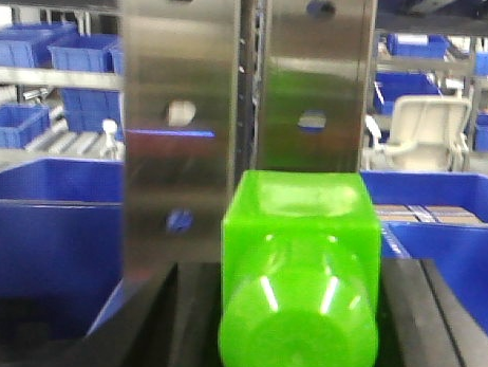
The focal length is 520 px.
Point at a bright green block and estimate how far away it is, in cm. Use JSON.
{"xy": [299, 297], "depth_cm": 9.3}
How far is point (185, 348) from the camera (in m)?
0.10
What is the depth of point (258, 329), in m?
0.09
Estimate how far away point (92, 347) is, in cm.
8.6
